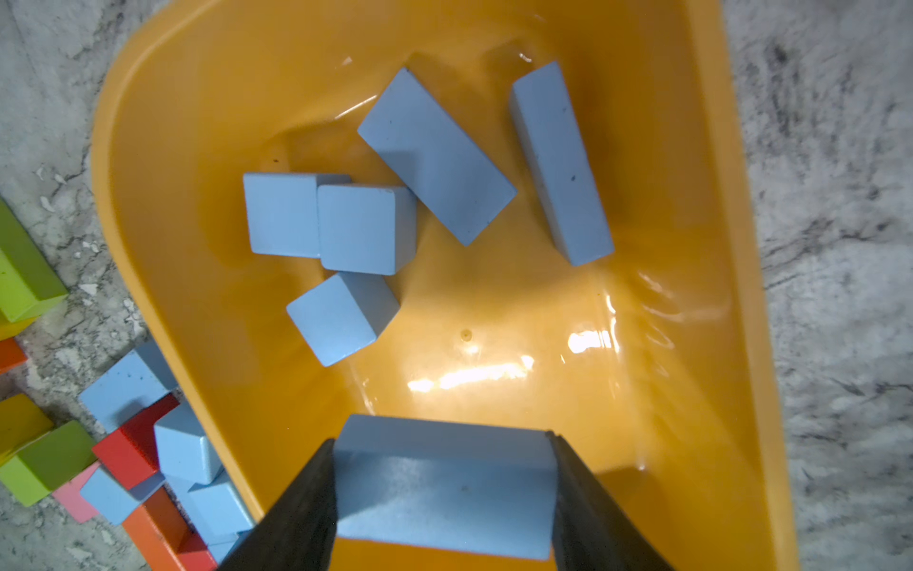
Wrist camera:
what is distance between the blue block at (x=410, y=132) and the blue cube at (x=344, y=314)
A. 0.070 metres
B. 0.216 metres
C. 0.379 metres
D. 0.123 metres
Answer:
A
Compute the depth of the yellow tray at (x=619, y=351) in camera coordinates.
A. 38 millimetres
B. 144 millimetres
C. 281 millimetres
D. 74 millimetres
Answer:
B
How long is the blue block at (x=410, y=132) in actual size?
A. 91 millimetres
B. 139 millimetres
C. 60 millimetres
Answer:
C
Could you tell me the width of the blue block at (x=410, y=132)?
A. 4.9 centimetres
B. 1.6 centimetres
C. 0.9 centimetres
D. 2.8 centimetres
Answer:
D
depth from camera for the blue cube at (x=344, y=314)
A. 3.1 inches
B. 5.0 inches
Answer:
B
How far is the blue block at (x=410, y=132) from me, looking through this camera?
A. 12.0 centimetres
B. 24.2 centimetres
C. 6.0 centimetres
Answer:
A
